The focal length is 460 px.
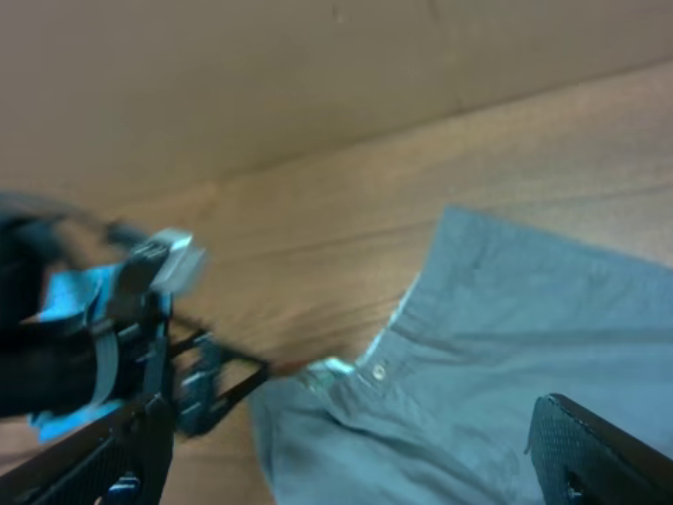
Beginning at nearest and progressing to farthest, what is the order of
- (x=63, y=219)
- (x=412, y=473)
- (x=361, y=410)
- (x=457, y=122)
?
(x=412, y=473) < (x=361, y=410) < (x=457, y=122) < (x=63, y=219)

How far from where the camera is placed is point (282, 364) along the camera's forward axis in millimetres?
614

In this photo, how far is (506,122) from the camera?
601 mm

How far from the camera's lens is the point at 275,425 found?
0.581 metres

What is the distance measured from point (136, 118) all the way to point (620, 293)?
0.661 m

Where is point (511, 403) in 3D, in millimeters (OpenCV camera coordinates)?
(185, 159, 474)

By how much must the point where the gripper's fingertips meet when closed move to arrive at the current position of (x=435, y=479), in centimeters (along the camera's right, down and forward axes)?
(10.3, 20.6, 38.4)

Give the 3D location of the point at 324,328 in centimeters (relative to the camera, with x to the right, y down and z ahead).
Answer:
(-1.5, 10.1, 60.6)

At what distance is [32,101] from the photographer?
627 millimetres

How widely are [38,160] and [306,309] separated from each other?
526 mm

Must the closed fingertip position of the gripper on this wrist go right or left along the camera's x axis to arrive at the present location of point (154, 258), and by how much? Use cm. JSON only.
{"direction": "left", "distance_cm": 13.2}

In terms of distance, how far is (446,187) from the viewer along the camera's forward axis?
60.6 centimetres

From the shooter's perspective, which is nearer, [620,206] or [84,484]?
[84,484]

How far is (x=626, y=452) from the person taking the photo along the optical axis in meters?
0.065

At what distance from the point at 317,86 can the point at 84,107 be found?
328 millimetres

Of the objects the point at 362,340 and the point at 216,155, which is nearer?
the point at 362,340

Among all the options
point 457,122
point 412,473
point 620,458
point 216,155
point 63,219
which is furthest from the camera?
point 63,219

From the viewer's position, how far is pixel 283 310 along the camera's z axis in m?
0.646

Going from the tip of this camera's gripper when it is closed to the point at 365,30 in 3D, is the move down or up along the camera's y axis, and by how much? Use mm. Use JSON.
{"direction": "up", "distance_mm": 288}

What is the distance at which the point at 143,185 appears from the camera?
83.9 cm

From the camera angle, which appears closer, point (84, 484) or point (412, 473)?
point (84, 484)

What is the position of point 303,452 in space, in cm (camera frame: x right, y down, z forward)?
(-3.9, 24.2, 55.1)

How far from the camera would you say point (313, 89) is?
60.1 cm

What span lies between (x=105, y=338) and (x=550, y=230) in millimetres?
466

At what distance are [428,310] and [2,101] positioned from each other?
63.7 cm

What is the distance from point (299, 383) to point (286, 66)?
0.401 metres

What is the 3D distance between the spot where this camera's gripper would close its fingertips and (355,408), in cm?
47.6
